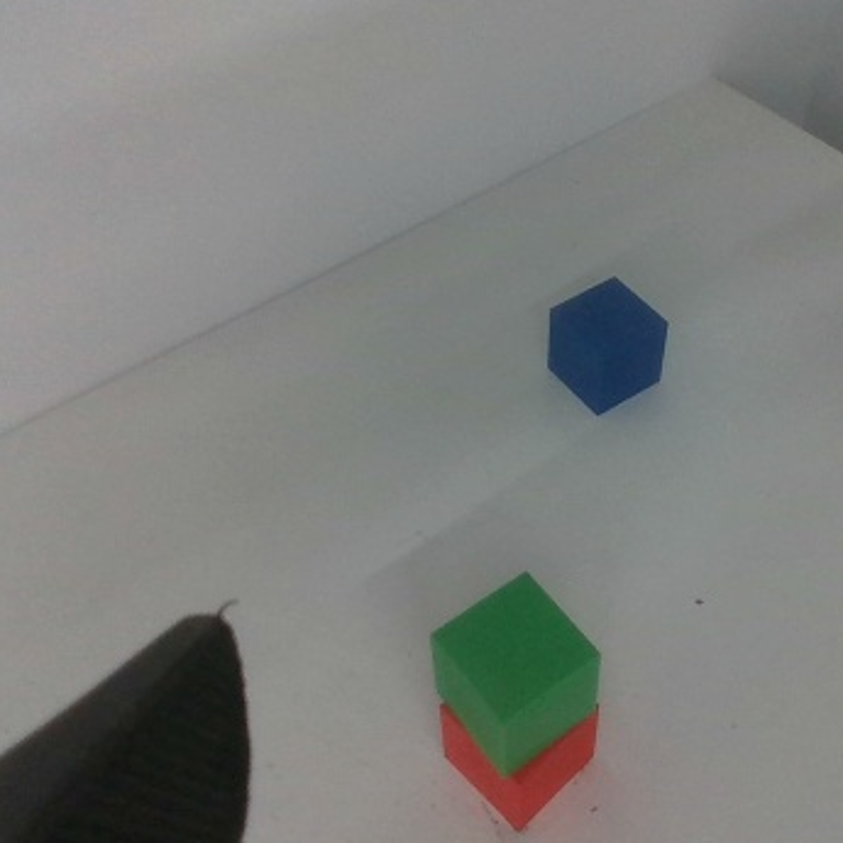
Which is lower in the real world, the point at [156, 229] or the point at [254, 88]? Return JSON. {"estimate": "point at [156, 229]"}
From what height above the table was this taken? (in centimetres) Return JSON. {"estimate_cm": 50.3}
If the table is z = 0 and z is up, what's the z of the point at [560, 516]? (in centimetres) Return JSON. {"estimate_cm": 0.0}
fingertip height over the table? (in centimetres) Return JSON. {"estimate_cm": 39.4}
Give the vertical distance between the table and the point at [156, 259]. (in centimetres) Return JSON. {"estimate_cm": 6.7}
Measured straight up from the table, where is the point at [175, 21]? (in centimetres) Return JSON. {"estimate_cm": 20.0}
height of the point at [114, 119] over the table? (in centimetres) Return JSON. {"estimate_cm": 16.2}
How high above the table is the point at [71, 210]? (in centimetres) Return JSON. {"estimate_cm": 12.1}
